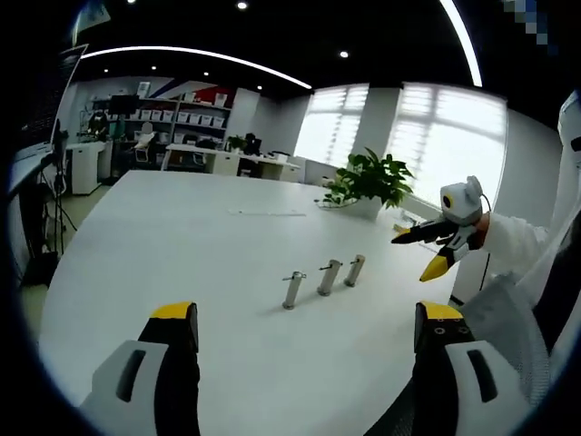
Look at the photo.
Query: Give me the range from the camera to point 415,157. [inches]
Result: Close to 86.9 inches.
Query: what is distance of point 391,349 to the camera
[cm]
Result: Somewhere near 22.0 centimeters.
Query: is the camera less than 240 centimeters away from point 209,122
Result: No
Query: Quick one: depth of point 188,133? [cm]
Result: I'd estimate 407.0 centimeters.
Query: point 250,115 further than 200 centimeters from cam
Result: Yes
